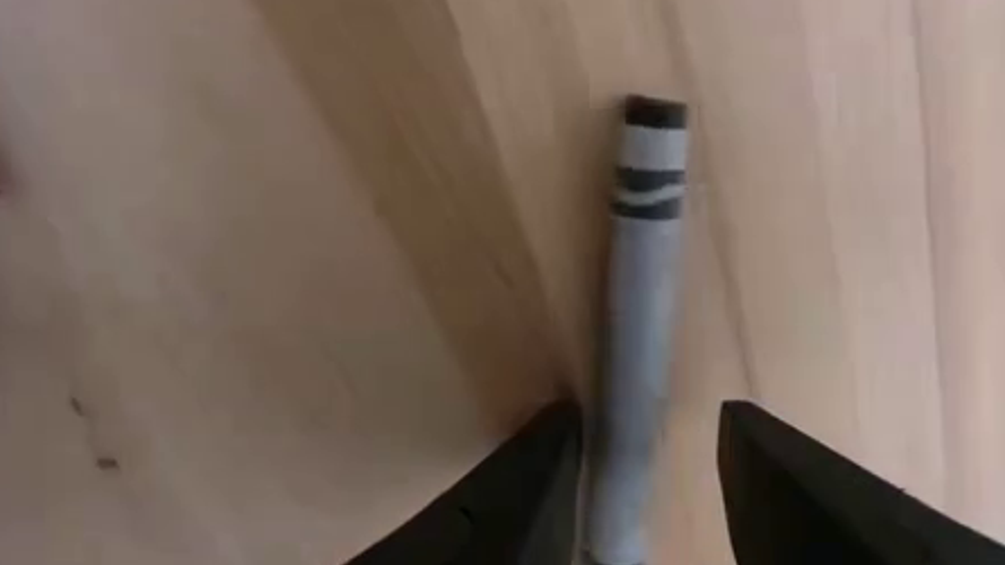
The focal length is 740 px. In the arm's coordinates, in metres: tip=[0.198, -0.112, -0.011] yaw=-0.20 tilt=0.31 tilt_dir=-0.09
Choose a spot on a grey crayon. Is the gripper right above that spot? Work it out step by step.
Grey crayon: at (635, 322)
Spot straight below the gripper: (657, 427)
Gap right in the image ≈ -0.006 m
Gap up in the image ≈ 0.018 m
Image right, in the arm's axes = (cos(yaw), sin(yaw)) = (cos(-0.20), sin(-0.20)) = (0.980, -0.199)
Image up, in the arm's axes = (-sin(yaw), cos(yaw)) = (0.199, 0.980)
Move = gap right · image right + gap up · image up = -0.006 · (0.980, -0.199) + 0.018 · (0.199, 0.980) = (-0.002, 0.019) m
New position = tip + move = (0.198, -0.112) + (-0.002, 0.019) = (0.196, -0.093) m
Distance to move = √((-0.002)² + 0.019²) = 0.019 m
Lined up (within 0.02 m)? 0.019 < 0.02, so yes
